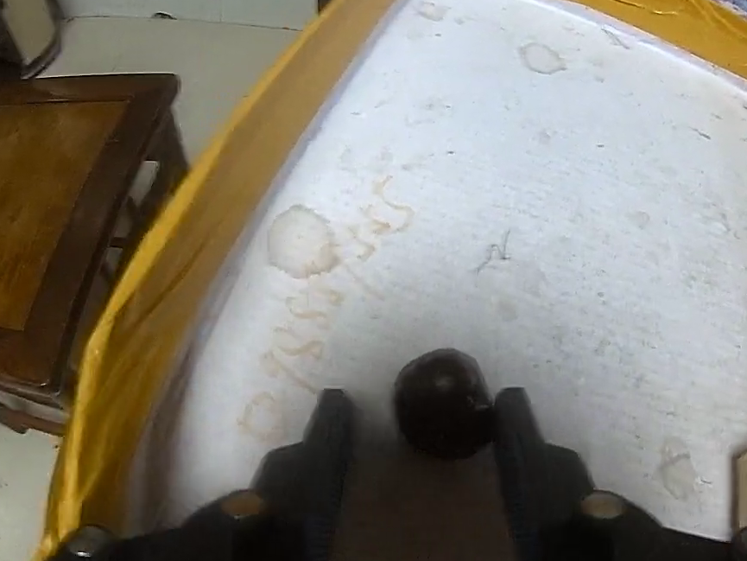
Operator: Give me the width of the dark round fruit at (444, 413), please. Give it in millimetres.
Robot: Best guess: 23 mm.
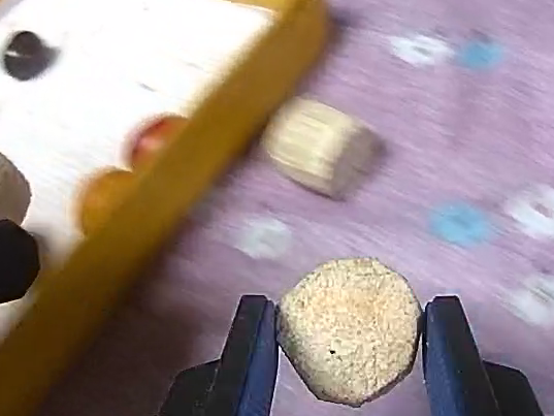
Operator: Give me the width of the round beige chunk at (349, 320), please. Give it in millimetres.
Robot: Best guess: 27 mm.
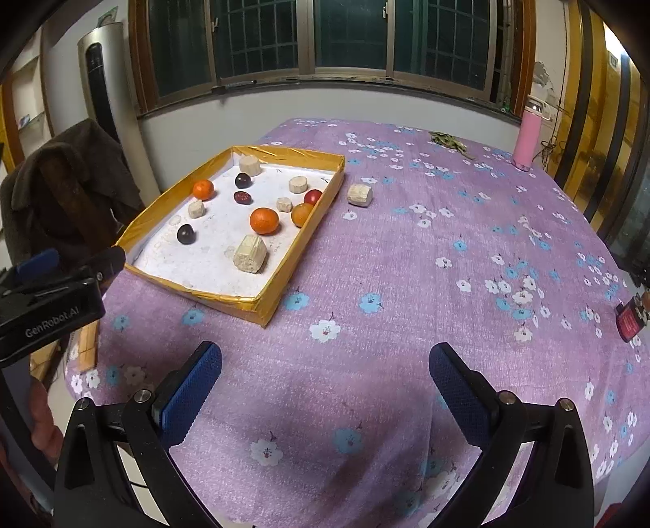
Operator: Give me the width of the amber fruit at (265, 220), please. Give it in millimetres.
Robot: Best guess: 35 mm.
